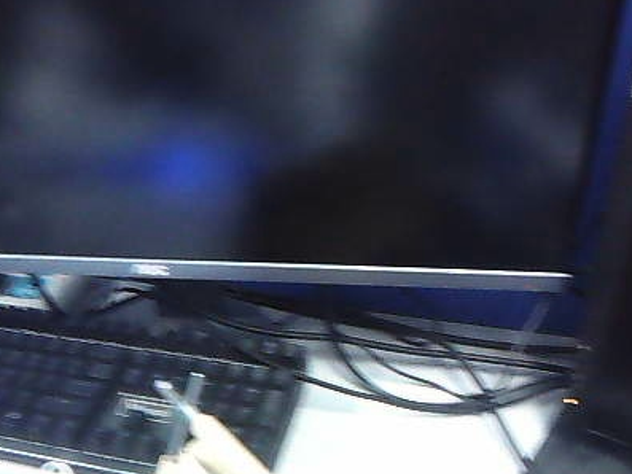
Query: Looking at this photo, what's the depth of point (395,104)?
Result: Depth: 48 cm.
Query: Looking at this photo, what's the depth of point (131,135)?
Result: Depth: 50 cm.
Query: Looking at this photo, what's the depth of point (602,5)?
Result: Depth: 44 cm.
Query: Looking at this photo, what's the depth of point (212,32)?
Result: Depth: 46 cm.
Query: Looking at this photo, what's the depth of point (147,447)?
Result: Depth: 54 cm.
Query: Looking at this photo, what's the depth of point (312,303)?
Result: Depth: 72 cm.
